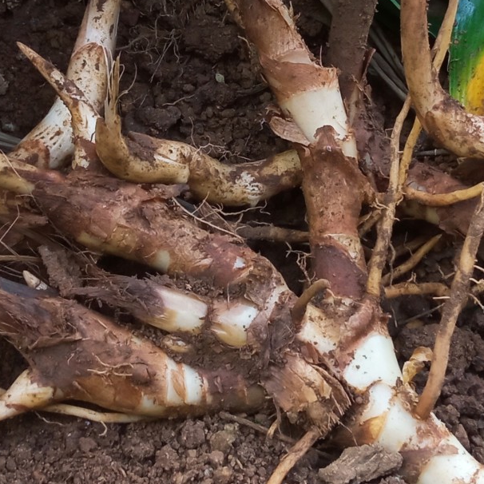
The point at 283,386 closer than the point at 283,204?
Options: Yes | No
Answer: Yes
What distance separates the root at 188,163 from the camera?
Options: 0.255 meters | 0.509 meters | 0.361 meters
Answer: 0.361 meters
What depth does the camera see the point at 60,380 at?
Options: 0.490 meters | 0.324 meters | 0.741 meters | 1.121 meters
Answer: 0.324 meters
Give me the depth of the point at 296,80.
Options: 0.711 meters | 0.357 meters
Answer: 0.357 meters
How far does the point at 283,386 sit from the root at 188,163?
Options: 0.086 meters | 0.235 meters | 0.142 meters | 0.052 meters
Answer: 0.086 meters
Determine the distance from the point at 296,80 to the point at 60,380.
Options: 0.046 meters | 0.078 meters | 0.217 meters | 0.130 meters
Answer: 0.130 meters
